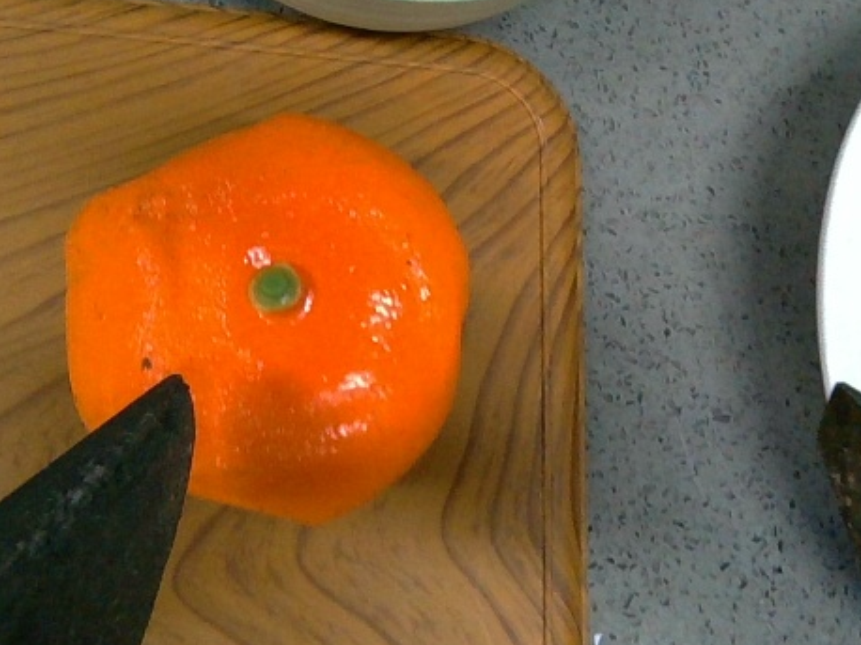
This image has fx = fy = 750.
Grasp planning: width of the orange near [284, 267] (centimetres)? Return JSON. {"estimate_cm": 6.6}
